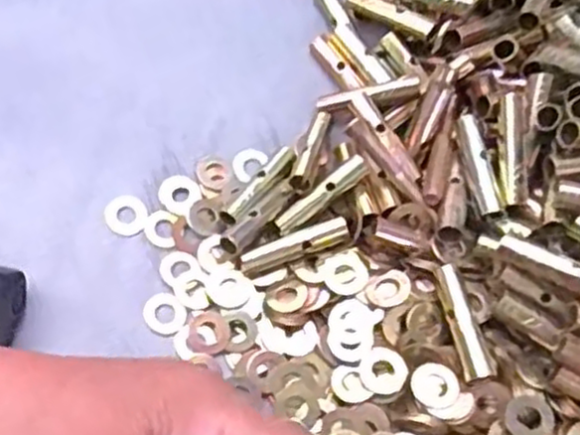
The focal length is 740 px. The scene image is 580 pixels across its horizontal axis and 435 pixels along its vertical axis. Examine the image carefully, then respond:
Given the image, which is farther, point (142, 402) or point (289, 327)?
point (289, 327)

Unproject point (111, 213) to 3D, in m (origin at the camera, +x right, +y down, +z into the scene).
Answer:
(-0.073, -0.002, 0.296)

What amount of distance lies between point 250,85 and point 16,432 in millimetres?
203

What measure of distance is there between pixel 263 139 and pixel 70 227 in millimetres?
93

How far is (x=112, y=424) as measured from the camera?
18.8cm

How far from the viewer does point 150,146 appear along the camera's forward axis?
31.6 centimetres

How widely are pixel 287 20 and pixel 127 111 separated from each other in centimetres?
9.1

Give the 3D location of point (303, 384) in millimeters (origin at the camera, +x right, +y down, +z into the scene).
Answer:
(4, 63, 279)

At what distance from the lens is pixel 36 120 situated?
30.6cm

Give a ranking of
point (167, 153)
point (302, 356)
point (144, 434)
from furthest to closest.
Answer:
1. point (167, 153)
2. point (302, 356)
3. point (144, 434)

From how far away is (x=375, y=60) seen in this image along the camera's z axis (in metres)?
0.35

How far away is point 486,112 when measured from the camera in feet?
1.04

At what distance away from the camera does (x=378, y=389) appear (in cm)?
27.8

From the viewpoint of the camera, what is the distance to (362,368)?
281mm

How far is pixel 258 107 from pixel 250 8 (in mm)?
56

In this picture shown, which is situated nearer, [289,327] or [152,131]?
[289,327]

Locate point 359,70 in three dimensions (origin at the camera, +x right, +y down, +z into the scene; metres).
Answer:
(0.029, -0.065, 0.344)

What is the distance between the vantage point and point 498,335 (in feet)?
0.96

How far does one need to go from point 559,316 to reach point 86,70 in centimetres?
21.4

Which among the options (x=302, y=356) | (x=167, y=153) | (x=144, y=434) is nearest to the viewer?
(x=144, y=434)

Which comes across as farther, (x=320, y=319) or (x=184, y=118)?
(x=184, y=118)

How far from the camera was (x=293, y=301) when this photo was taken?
291 millimetres
